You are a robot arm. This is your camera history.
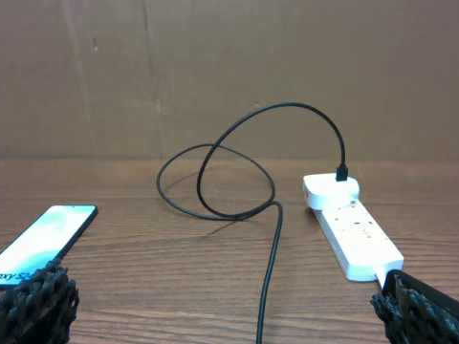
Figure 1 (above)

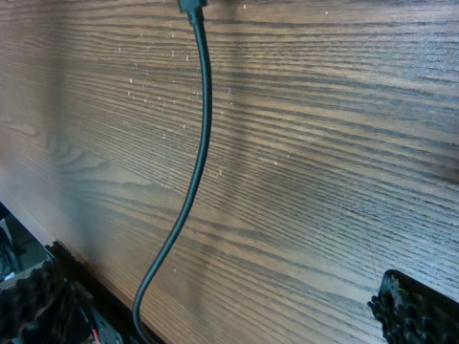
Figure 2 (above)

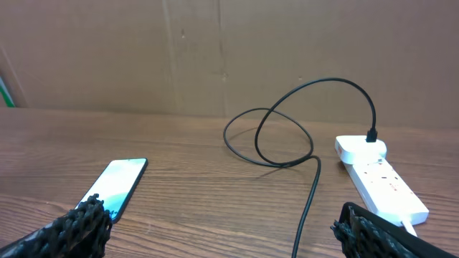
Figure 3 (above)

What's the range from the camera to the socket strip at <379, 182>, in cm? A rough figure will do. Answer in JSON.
{"value_cm": 34}

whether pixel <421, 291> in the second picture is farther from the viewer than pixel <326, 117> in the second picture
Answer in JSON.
{"value": false}

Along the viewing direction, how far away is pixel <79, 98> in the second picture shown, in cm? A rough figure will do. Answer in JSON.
{"value_cm": 29}

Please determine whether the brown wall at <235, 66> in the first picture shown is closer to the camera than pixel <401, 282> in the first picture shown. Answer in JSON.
{"value": false}

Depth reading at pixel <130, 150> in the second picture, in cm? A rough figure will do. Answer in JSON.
{"value_cm": 26}

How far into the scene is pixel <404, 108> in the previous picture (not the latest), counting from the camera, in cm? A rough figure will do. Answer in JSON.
{"value_cm": 11}

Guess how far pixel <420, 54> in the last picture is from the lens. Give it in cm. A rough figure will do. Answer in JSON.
{"value_cm": 48}

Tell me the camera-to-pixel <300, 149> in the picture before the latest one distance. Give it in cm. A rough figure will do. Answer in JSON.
{"value_cm": 15}

